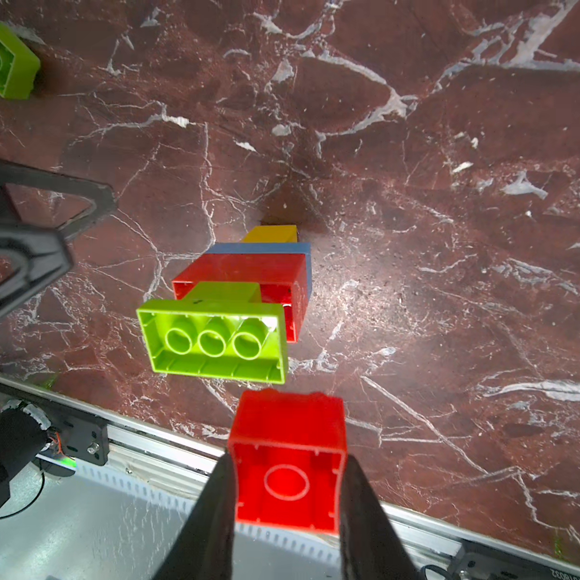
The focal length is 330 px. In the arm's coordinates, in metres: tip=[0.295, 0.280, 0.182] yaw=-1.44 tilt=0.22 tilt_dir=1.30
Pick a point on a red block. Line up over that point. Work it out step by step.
Red block: at (288, 442)
Where the gripper would land: (288, 470)
Gap right in the image ≈ 0.001 m
Gap up in the image ≈ 0.013 m
Image right, in the arm's axes = (cos(yaw), sin(yaw)) = (cos(-1.44), sin(-1.44)) = (0.130, -0.991)
Image up, in the arm's axes = (-sin(yaw), cos(yaw)) = (0.991, 0.130)
Move = gap right × image right + gap up × image up = 0.001 × (0.130, -0.991) + 0.013 × (0.991, 0.130) = (0.013, 0.001) m
New position = tip + move = (0.295, 0.280) + (0.013, 0.001) = (0.308, 0.281) m
Length of the move = √(0.013² + 0.001²) = 0.013 m
Lined up already (within 0.02 m)? 0.013 < 0.02, so yes
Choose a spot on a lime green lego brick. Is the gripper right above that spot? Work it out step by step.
Lime green lego brick: at (1, 59)
Where the gripper would land: (288, 470)
Gap right in the image ≈ -0.241 m
Gap up in the image ≈ 0.135 m
Image right, in the arm's axes = (cos(yaw), sin(yaw)) = (cos(-1.44), sin(-1.44)) = (0.130, -0.991)
Image up, in the arm's axes = (-sin(yaw), cos(yaw)) = (0.991, 0.130)
Move = gap right × image right + gap up × image up = -0.241 × (0.130, -0.991) + 0.135 × (0.991, 0.130) = (0.102, 0.256) m
New position = tip + move = (0.295, 0.280) + (0.102, 0.256) = (0.397, 0.536) m
Length of the move = √(0.102² + 0.256²) = 0.276 m
Lined up (within 0.02 m)? 0.276 ≥ 0.02, so no
